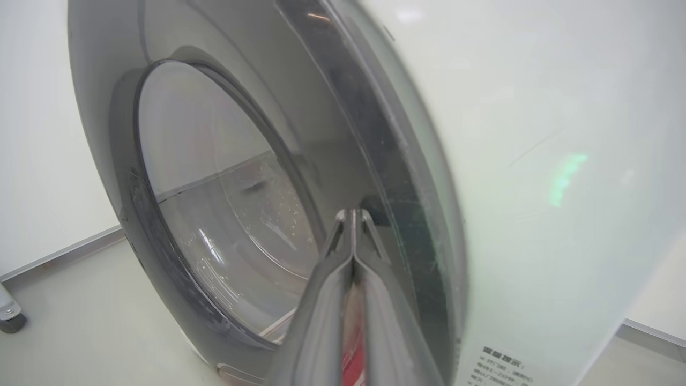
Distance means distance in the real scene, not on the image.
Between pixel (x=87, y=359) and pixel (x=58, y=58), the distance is 769 mm.
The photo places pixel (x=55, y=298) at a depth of 714 mm.
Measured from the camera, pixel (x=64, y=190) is 753 mm away.
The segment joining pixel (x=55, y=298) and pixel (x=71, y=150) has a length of 431 mm.
